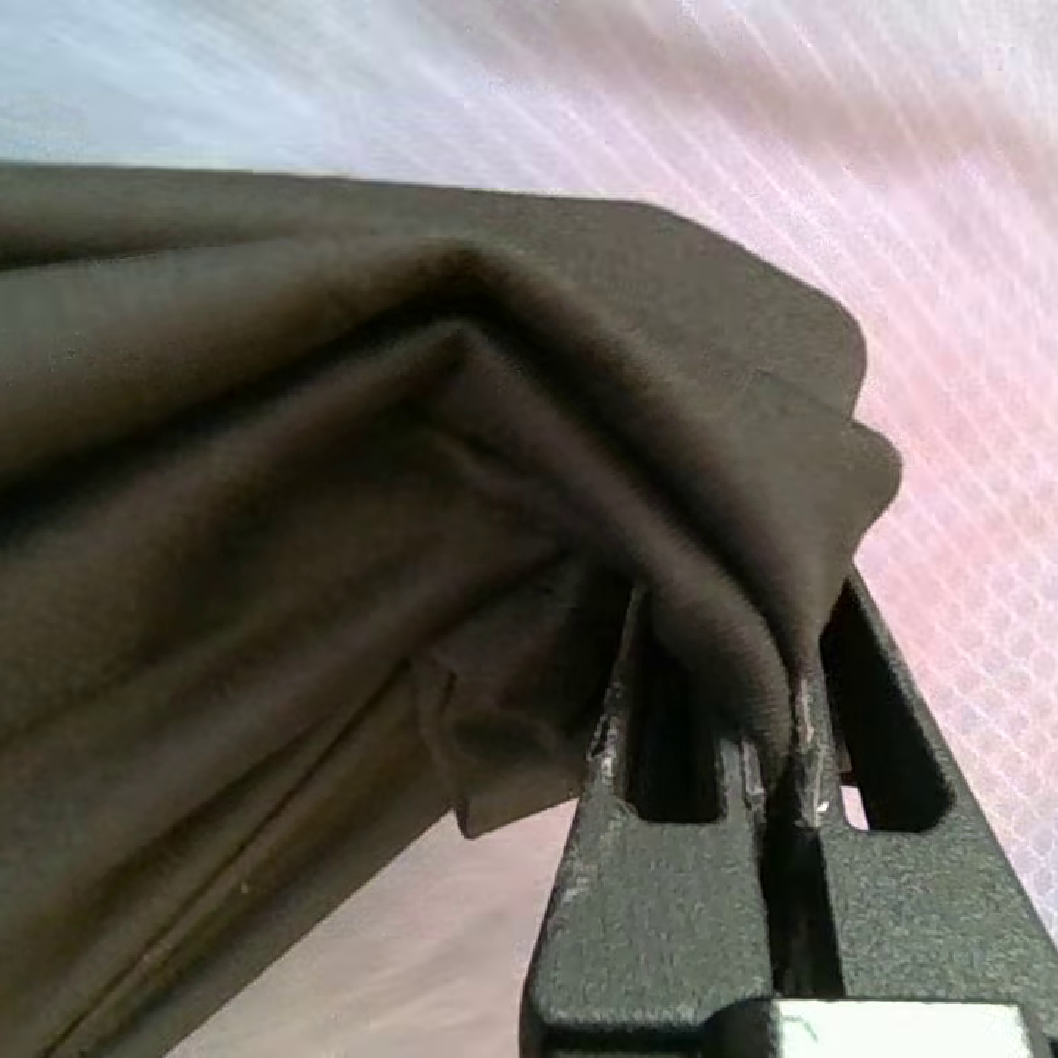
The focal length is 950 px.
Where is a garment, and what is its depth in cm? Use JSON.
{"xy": [218, 460], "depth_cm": 13.4}
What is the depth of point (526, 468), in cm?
13.9
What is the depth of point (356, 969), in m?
0.161
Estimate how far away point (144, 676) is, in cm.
13.7
